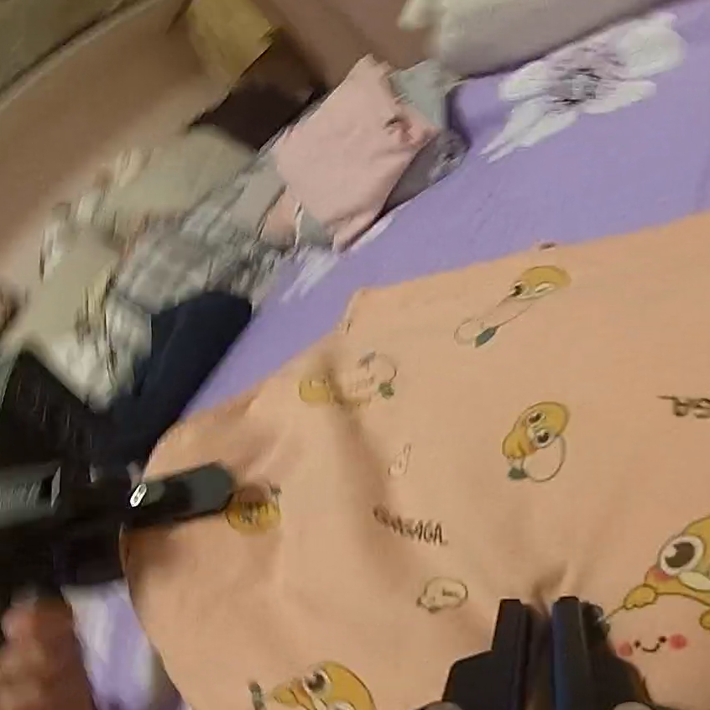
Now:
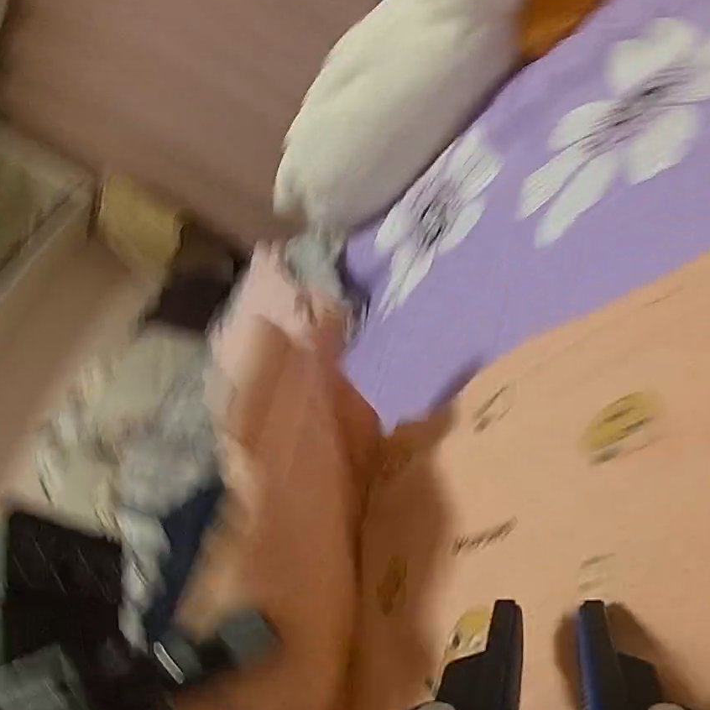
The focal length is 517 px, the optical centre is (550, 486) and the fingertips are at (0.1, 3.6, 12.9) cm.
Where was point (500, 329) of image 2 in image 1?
[709, 187]
